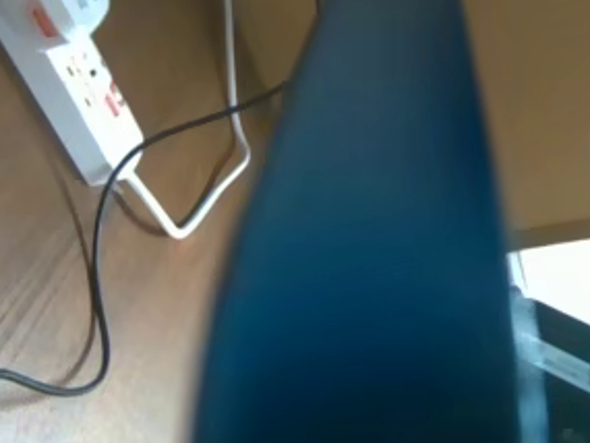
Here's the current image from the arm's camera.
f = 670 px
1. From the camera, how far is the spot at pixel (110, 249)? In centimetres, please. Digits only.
51.0
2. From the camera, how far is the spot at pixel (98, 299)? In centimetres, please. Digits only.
48.7
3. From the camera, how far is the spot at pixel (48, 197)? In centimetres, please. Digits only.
46.2
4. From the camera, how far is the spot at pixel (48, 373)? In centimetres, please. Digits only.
43.0
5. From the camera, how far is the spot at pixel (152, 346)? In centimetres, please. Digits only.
53.2
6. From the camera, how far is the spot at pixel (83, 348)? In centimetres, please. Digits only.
46.2
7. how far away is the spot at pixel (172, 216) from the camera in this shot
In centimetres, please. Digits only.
59.8
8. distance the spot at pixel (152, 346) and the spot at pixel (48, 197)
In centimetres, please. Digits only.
13.9
